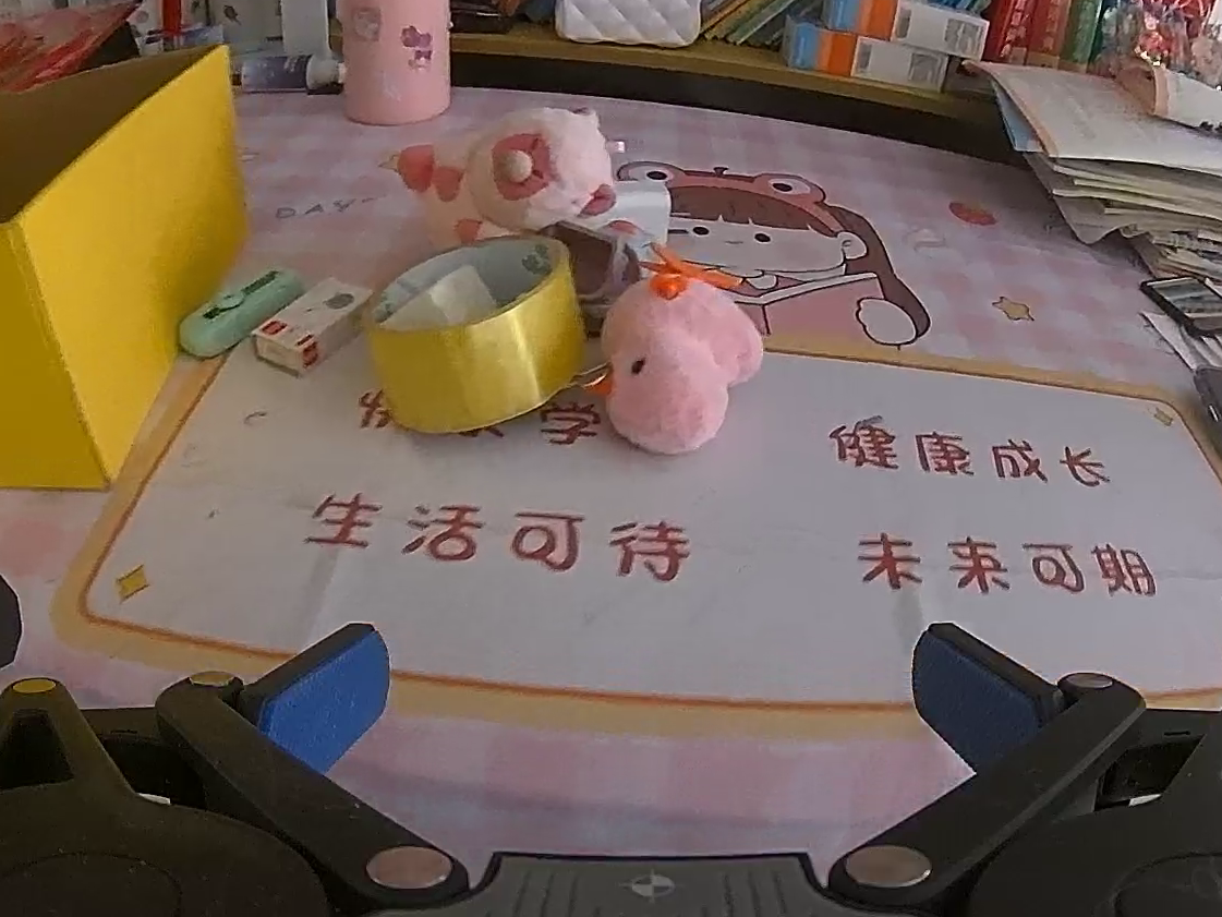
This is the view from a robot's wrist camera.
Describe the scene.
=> A gripper is open over a desk covered with a pale checked mat printed with Chinese characters and a cartoon girl. Plush toys, a roll of tape and some small items sit in the middle, with a yellow box on the left. Papers are stacked on the right, and books and other items line the back.
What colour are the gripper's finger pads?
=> The gripper's finger pads are blue.
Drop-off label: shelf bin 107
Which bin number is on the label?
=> Bin 107
What's the camera depth reading for the pink duck plush at (x=677, y=369)? Answer in m. Roughly is fine. Just the number.
=> 0.30
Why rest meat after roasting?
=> Resting lets the juices settle so less runs out when the meat is carved.
Quick one: is the gold tape roll at (x=481, y=352) under 0.04 metres wide? Yes or no?
=> no
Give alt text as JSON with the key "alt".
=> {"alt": "A gripper facing a desk with soft toys, a roll of tape and a box on a cartoon-printed mat"}
